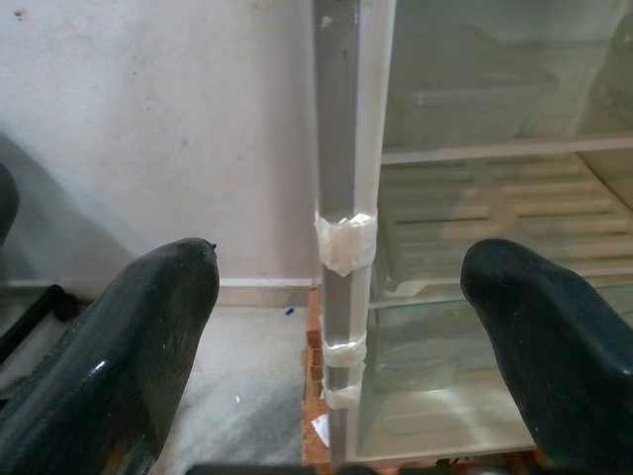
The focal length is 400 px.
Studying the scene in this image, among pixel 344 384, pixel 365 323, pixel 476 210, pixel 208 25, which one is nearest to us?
pixel 365 323

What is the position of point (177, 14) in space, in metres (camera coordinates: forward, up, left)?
(0.549, 0.310, 0.192)

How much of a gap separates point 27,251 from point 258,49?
687 mm

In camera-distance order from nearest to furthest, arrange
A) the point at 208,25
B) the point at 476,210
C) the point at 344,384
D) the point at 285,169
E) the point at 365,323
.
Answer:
the point at 365,323
the point at 344,384
the point at 476,210
the point at 208,25
the point at 285,169

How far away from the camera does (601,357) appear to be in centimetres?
5.8

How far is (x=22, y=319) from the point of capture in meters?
0.862

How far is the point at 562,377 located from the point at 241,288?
899mm

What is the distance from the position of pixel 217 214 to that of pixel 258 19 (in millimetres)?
369

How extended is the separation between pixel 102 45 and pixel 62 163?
24.6 centimetres

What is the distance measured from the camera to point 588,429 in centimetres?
6.2

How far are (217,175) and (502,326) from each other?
69.2cm

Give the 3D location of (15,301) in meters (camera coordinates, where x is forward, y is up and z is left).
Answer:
(0.975, -0.150, 0.734)

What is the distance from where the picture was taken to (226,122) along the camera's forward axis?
2.152ft

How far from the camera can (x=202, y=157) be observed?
70.2 centimetres

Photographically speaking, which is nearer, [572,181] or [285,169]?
[572,181]

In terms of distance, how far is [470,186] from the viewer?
50.0 cm

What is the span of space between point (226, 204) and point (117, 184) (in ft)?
0.665

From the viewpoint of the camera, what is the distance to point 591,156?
53.9 cm

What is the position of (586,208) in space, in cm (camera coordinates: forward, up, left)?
(46.8, 3.7, -31.6)

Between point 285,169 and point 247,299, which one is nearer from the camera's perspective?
point 285,169

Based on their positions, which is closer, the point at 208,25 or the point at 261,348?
the point at 208,25

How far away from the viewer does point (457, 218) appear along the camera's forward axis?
0.460 metres

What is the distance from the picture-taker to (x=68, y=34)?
569mm
